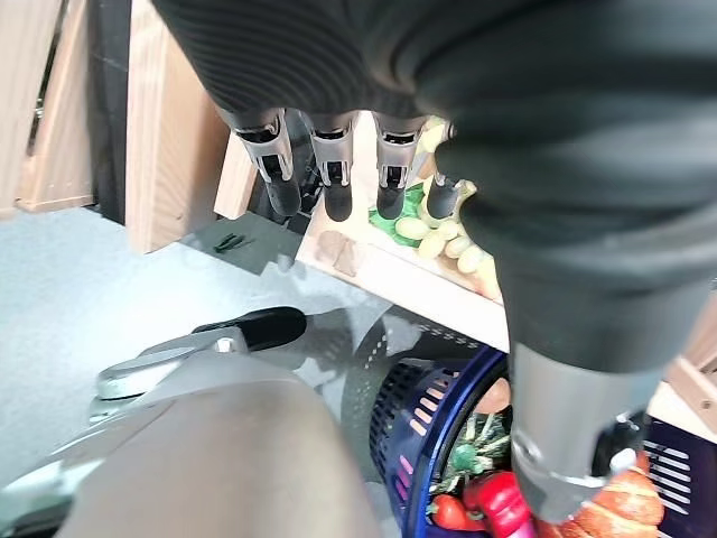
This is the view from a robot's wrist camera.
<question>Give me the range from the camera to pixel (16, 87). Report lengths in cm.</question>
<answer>15.5 centimeters from the camera.</answer>
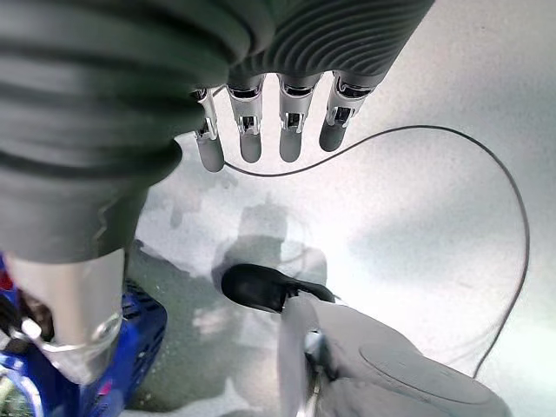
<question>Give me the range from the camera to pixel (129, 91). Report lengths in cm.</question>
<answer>3.9 centimeters from the camera.</answer>
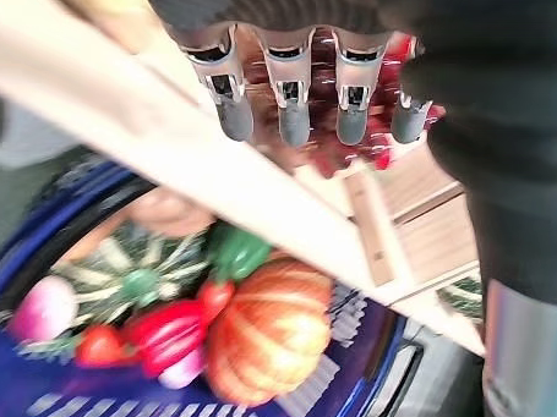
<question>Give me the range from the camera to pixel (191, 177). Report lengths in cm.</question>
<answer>20.5 centimeters from the camera.</answer>
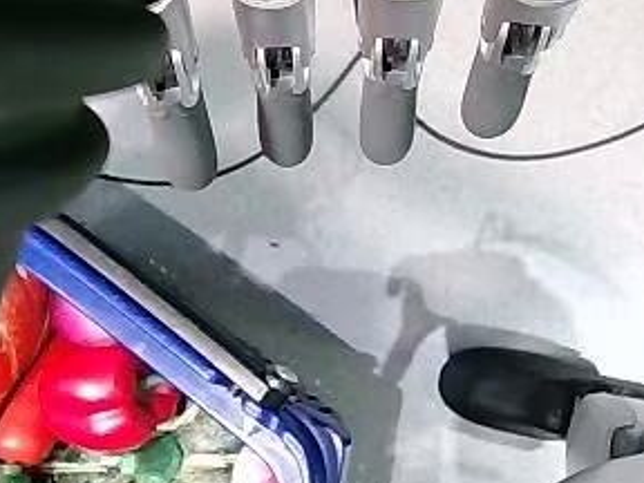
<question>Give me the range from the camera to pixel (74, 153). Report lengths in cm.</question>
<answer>6.2 centimeters from the camera.</answer>
